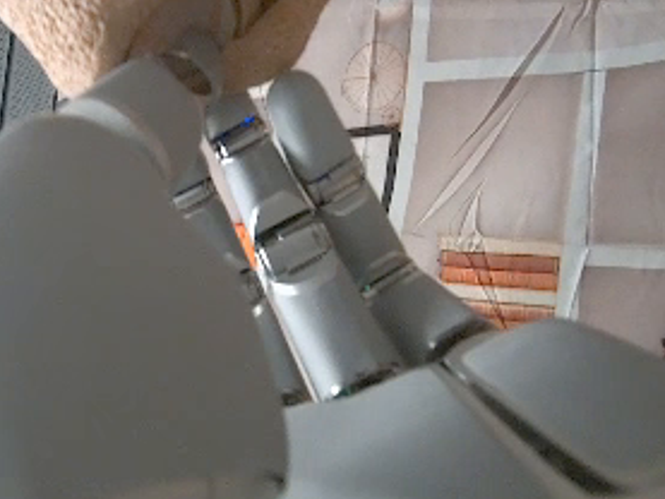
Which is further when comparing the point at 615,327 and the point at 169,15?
the point at 615,327

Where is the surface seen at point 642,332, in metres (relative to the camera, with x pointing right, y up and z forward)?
(0.254, -0.067, 0.544)

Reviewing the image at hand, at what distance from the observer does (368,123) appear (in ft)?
2.004

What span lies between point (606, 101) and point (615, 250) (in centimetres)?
12.4

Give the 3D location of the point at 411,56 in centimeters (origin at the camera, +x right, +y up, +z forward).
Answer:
(7.3, 18.3, 60.0)

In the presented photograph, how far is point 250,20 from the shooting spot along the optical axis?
0.120 meters

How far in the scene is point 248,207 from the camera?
0.410 feet

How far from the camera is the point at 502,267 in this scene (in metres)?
0.565

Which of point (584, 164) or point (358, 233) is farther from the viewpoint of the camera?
point (584, 164)

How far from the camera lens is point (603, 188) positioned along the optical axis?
55.6 cm

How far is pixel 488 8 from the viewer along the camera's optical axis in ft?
1.929

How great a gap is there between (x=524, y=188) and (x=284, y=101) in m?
0.476

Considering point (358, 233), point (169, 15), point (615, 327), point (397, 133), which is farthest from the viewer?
point (397, 133)

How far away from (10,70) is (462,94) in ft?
4.511

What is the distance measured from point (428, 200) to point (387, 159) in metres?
0.060

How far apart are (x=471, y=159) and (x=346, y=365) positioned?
0.502 m

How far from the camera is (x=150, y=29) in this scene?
0.331ft

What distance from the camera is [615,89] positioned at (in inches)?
22.21

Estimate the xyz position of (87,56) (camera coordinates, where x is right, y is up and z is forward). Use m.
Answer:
(-0.047, 0.035, 0.097)

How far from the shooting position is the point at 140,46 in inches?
3.95

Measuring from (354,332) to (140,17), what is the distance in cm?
7.1

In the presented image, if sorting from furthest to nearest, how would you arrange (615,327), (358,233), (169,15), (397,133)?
1. (397,133)
2. (615,327)
3. (358,233)
4. (169,15)

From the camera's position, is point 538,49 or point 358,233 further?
point 538,49
